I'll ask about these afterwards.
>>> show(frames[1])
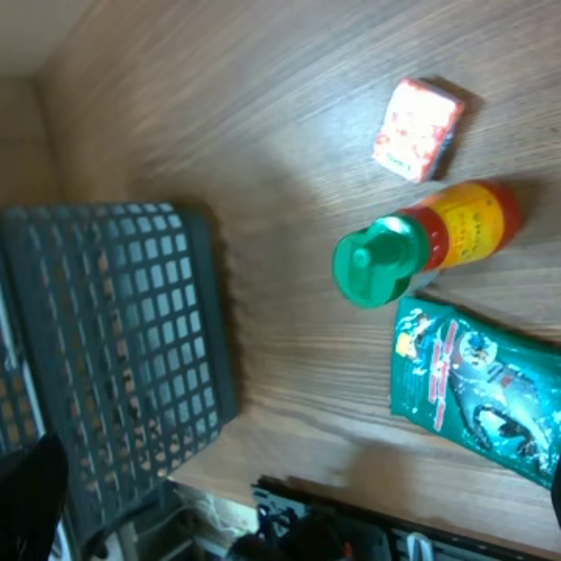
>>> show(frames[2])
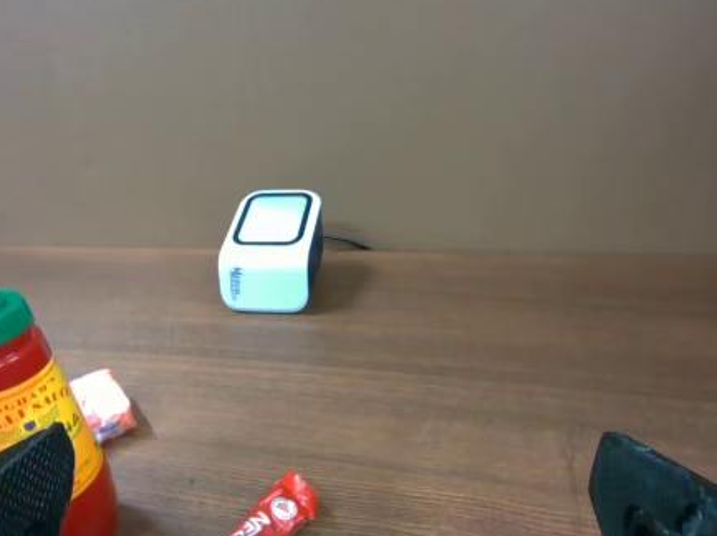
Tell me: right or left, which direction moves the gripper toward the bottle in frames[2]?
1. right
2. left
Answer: 2. left
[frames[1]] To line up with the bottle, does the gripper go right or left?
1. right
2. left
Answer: 1. right
